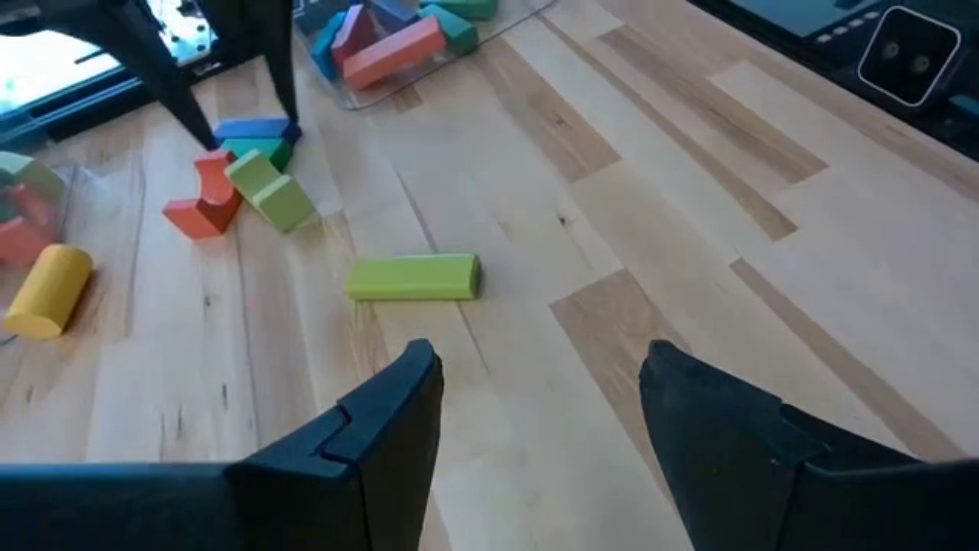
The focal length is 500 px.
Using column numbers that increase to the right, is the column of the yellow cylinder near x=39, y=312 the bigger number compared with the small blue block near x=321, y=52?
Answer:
No
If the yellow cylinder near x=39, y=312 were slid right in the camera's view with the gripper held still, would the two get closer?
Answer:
Yes
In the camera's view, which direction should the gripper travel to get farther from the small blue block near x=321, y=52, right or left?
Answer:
Right
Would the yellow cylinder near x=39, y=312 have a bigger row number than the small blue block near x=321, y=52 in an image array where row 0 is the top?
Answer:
Yes
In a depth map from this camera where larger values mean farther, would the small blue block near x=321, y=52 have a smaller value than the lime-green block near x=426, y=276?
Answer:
No
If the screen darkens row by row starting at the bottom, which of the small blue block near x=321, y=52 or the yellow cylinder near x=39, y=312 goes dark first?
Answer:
The yellow cylinder
